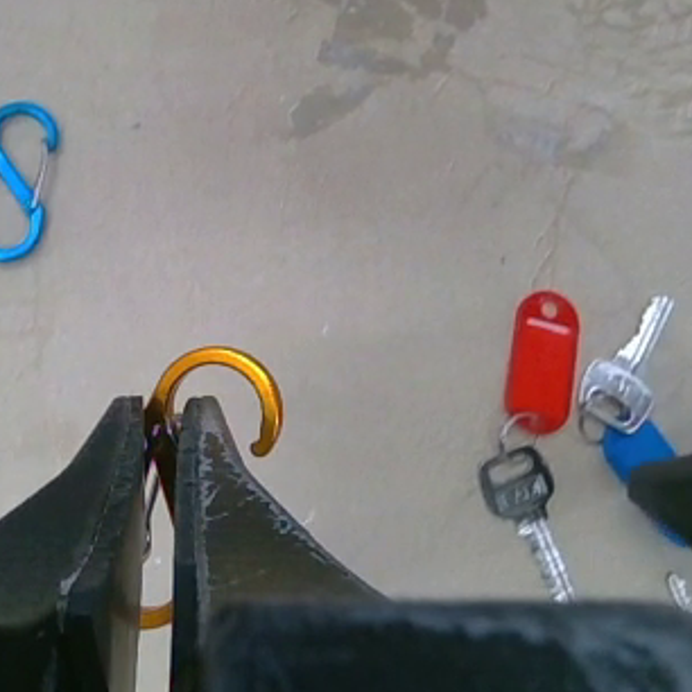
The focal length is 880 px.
If the gripper fingers can only open to 0.46 inches, is the red-tagged key too wide to fit between them? (yes/no) Answer: yes
Which way, right or left, should the red-tagged key be shifted to be centred horizontally in the image? Answer: left
